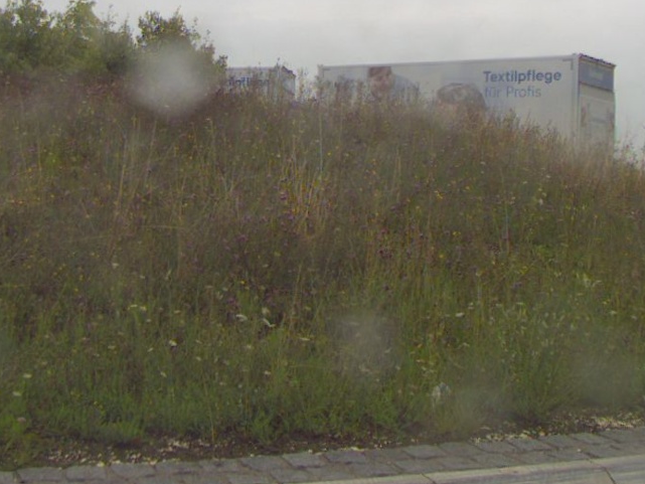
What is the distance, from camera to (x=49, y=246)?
676cm

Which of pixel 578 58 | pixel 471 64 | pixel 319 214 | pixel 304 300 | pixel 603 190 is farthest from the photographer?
pixel 471 64

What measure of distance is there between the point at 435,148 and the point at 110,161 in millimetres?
3513

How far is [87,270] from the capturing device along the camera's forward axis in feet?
20.8

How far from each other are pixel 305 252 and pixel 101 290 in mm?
1640

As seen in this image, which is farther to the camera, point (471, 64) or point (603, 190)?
point (471, 64)

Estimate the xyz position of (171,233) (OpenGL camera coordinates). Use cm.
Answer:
(-109, 4, -711)

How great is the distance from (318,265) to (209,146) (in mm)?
2685

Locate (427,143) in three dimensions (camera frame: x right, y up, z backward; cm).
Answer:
(112, 105, -1124)

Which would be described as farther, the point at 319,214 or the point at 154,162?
the point at 154,162

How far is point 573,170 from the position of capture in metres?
11.7

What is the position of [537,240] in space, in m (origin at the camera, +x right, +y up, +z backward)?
(1.81, 0.03, -9.09)

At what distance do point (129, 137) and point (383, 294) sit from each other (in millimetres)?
3431

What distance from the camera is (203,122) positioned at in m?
9.70

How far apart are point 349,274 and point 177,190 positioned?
75.5 inches

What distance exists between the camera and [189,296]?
21.3 feet

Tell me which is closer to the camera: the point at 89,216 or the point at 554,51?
the point at 89,216

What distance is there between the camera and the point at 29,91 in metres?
9.66

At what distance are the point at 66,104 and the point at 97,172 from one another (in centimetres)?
124

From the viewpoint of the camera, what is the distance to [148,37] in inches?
610

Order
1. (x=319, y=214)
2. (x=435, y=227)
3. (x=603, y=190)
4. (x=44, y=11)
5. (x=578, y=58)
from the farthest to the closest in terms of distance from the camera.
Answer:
(x=578, y=58) → (x=44, y=11) → (x=603, y=190) → (x=435, y=227) → (x=319, y=214)

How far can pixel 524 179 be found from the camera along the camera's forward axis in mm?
10317

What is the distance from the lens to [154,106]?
10115mm
